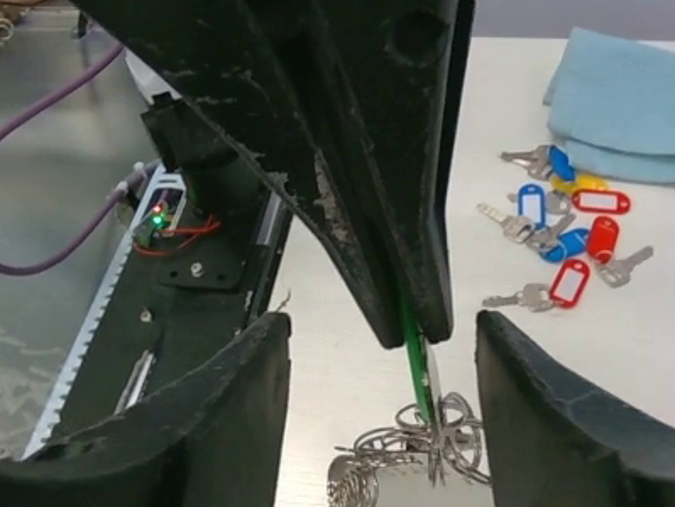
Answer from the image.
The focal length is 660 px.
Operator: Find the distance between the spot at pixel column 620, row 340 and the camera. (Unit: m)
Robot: 0.461 m
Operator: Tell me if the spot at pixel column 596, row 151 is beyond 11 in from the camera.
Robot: Yep
